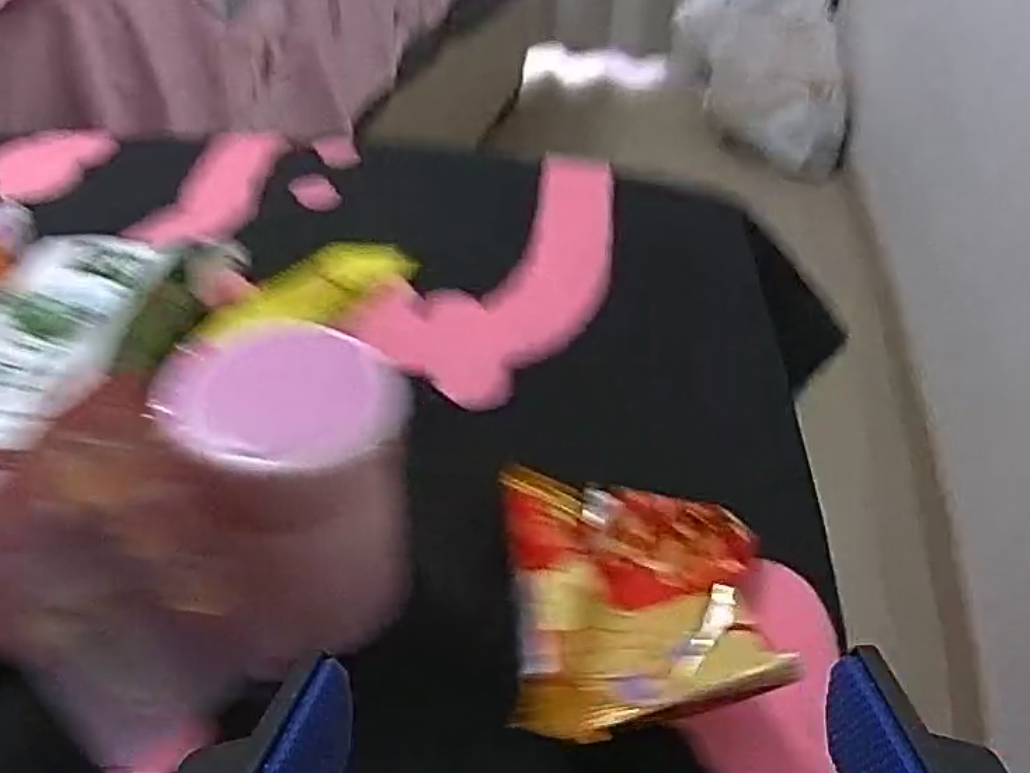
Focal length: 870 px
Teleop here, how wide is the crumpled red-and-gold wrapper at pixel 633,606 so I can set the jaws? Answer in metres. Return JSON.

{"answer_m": 0.055}

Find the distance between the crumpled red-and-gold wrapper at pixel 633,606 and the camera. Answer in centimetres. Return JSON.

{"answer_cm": 19.7}

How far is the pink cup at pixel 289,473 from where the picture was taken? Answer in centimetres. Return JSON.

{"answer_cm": 16.3}

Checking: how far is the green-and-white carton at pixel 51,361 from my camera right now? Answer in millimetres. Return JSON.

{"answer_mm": 206}

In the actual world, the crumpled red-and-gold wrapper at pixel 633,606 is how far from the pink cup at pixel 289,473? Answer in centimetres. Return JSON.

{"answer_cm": 8.3}

